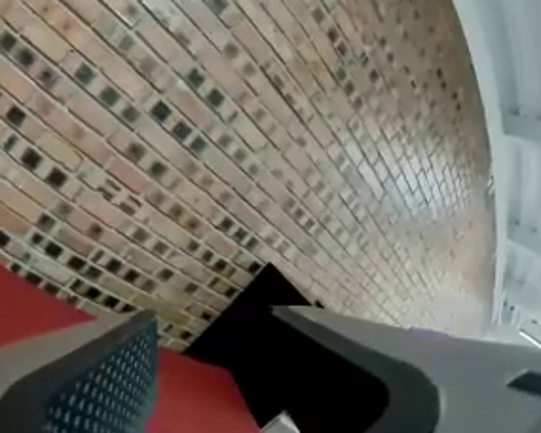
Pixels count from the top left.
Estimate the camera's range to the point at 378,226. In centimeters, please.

Roughly 136.2 centimeters.

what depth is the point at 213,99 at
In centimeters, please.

I'd estimate 70.3 centimeters.

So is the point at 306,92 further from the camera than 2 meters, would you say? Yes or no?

no

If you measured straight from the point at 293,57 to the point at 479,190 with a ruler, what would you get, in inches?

~75.5 inches

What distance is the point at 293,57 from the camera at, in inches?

30.3 inches from the camera.

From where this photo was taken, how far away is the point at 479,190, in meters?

1.963 meters or so.

